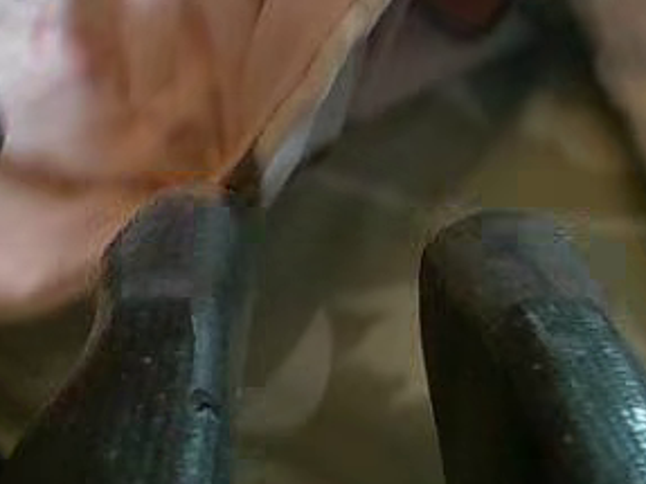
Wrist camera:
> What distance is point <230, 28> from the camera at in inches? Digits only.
8.6
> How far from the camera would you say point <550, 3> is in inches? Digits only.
10.7
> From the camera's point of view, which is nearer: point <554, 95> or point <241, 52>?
point <241, 52>
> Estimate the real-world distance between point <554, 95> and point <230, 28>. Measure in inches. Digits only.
4.3
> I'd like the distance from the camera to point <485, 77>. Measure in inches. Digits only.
11.0
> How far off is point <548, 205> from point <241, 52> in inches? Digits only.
4.3
